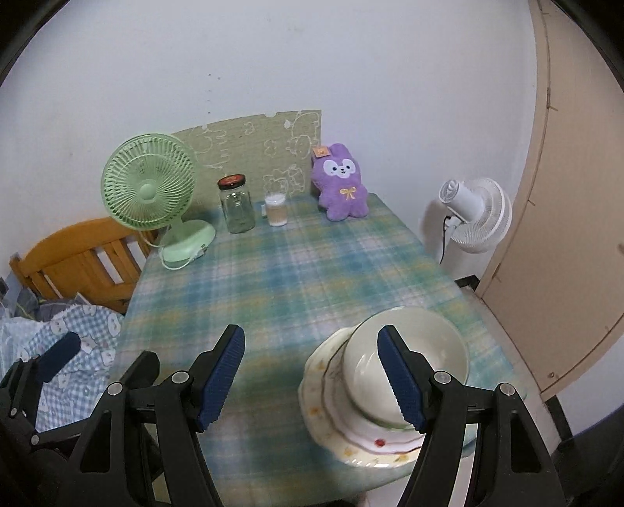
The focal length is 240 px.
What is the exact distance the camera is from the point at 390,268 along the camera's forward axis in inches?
19.29

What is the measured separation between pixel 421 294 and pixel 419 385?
40.1cm

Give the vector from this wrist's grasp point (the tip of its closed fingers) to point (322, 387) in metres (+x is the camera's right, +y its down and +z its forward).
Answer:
(0.014, 0.111, 0.142)

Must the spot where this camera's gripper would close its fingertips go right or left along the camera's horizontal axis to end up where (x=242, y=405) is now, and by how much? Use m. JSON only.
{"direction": "left", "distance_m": 0.097}

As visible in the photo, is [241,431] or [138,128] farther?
[138,128]

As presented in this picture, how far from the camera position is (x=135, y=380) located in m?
0.091

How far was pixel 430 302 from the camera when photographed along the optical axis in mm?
412

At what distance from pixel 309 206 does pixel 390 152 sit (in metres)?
0.329

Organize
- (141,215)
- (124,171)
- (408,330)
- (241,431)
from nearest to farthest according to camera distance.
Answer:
(408,330)
(241,431)
(124,171)
(141,215)

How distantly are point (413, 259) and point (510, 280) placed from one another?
1.050 metres

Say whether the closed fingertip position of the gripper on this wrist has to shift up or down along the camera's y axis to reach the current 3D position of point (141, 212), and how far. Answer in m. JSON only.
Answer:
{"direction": "up", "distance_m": 0.149}

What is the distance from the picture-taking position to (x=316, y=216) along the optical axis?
655 millimetres

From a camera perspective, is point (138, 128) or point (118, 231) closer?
point (138, 128)

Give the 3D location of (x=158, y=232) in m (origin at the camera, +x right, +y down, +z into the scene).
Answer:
(-0.500, -0.115, 0.673)

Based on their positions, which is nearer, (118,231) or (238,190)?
(238,190)

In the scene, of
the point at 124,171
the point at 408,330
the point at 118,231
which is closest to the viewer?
the point at 408,330

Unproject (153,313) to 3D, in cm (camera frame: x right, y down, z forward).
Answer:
(-32.4, 9.5, 41.6)

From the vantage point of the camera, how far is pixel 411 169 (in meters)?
0.742

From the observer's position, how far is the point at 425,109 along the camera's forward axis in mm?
599

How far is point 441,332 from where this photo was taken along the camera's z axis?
221 mm

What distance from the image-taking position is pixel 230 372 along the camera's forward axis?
9.4 centimetres

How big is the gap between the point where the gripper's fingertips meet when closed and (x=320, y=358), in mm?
195

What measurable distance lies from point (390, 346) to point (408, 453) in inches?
8.42

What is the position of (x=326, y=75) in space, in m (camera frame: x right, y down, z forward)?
(0.045, -0.519, 0.498)

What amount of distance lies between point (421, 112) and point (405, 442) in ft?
2.786

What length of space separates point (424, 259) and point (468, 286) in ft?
3.892

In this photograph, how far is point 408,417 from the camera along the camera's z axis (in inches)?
2.73
